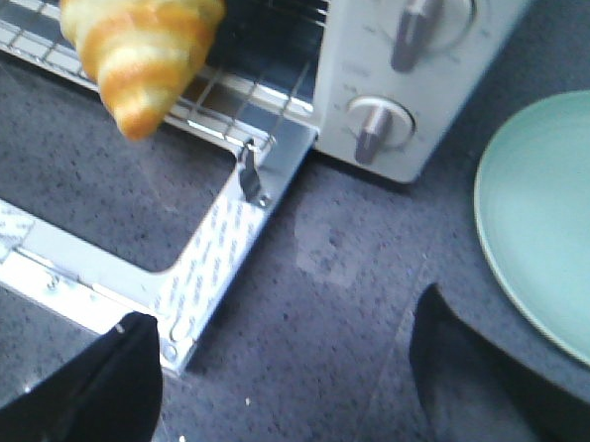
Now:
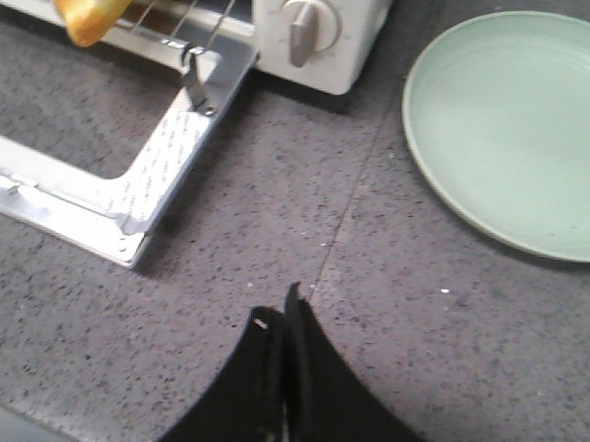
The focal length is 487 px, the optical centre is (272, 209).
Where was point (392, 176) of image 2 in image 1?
[457, 269]
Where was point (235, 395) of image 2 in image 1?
on the gripper
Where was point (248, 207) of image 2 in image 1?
[299, 298]
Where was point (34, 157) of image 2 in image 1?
[76, 244]
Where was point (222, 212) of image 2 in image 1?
[272, 301]
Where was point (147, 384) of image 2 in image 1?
out of view
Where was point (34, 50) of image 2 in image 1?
[73, 108]
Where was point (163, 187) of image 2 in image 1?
[214, 289]
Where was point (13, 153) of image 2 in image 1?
[53, 239]
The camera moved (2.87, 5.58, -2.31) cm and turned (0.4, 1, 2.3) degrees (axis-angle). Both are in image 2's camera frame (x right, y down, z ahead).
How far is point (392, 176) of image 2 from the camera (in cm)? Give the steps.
Same point in image 1: (457, 269)
Lens distortion: small
With the camera's turn undone = (457, 269) rotated by (-0.4, -1, -2.3) degrees = (450, 265)
Shift in y = 265 - 176 = 89 px
Pixels from centre = 265 - 209 = 56 px
Depth = (focal length * move down - pixels from centre * move ahead) / shift = (487 * 5.58 - 56 * (-2.31)) / 89 = (2717.46 - (-129.36)) / 89 = 2846.82 / 89 = 32.0 cm
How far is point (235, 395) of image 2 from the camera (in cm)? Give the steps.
Same point in image 1: it moves with the camera, so can't triangulate
Estimated depth ≈ 7.7 cm
